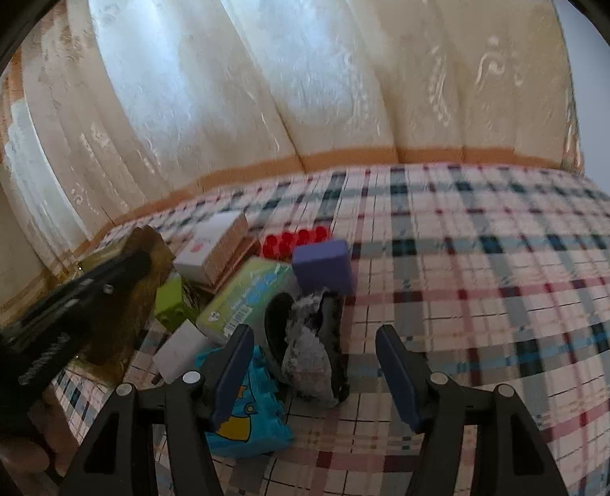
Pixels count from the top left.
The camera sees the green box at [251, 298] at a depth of seventeen centimetres.
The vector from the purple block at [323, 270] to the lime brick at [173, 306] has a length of thirteen centimetres.
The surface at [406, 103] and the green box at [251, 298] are thirty centimetres apart.
